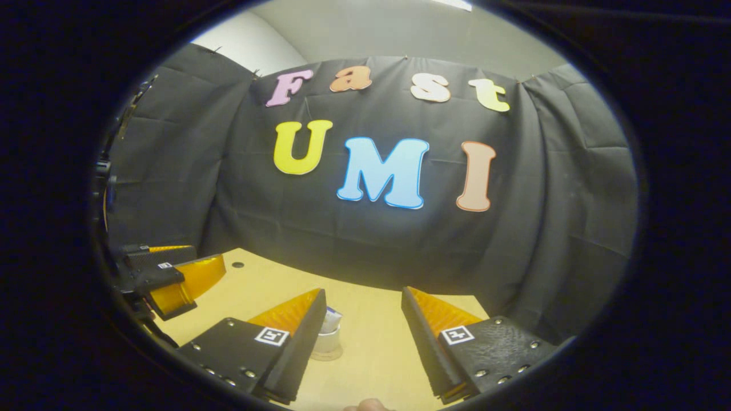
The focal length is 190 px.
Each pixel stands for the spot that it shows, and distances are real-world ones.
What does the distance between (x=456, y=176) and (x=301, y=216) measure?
65.1 centimetres

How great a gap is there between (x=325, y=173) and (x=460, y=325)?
738 millimetres

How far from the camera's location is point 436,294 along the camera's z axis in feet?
2.064

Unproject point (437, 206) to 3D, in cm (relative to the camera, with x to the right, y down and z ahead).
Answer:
(24.7, -1.7, 60.4)

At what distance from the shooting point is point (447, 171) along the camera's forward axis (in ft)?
2.000

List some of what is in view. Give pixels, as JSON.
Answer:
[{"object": "cup", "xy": [328, 341]}]

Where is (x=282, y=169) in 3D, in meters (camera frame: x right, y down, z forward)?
(-0.389, -0.218, 0.768)

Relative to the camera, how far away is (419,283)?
64.0 centimetres

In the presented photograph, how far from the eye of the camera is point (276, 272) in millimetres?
622

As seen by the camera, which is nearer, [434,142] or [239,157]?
[434,142]

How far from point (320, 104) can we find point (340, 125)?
19.8 centimetres

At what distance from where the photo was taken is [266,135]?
773mm

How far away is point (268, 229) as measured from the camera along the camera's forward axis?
78.9 cm

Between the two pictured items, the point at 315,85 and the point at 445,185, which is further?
the point at 315,85

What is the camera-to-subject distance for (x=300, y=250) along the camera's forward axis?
2.516 feet

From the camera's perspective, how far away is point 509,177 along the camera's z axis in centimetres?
55.7

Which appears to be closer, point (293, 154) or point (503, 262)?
point (503, 262)

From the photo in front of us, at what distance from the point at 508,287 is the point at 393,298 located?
0.512 metres
